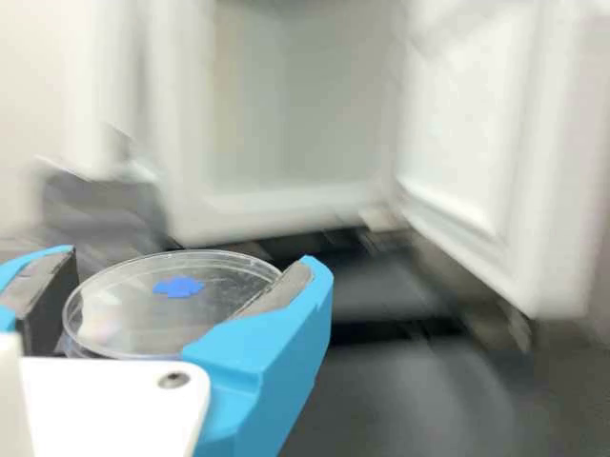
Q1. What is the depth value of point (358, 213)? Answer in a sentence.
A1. I'd estimate 542 millimetres.

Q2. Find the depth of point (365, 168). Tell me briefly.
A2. Maybe 595 millimetres.

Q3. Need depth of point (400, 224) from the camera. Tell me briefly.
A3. 569 millimetres.

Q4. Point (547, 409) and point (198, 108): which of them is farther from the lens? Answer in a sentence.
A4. Point (198, 108) lies farther out.

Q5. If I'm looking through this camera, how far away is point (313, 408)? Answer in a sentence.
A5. It's 223 millimetres away.

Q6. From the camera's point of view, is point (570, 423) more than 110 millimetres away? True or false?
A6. True

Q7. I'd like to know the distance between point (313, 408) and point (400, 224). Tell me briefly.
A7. Roughly 382 millimetres in a straight line.

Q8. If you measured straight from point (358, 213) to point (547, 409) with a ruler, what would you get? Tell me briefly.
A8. 344 millimetres or so.

